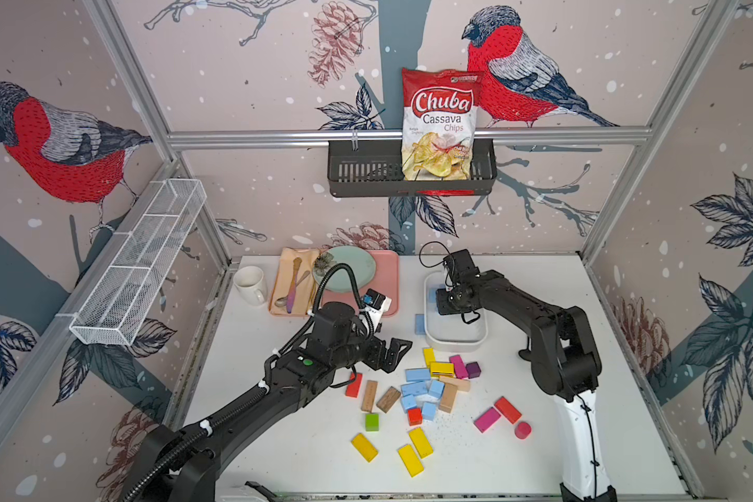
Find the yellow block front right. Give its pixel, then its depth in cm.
(423, 445), 85.0 cm
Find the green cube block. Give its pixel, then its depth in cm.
(372, 421), 87.8 cm
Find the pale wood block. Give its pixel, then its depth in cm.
(462, 384), 93.9 cm
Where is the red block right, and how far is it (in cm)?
(507, 409), 89.5 cm
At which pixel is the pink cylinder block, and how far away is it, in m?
(523, 429), 0.859 m
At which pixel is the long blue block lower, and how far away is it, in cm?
(413, 388), 92.8 cm
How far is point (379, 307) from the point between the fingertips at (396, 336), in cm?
12.1
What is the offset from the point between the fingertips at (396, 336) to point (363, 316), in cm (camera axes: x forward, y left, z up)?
-11.6, 6.4, 5.2
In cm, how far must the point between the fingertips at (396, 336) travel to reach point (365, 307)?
15.1
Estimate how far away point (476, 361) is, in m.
0.97
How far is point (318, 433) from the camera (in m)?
0.87
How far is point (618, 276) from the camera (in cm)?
111.4
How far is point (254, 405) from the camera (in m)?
0.51
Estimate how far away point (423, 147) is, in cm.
88.6
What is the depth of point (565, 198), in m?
1.10
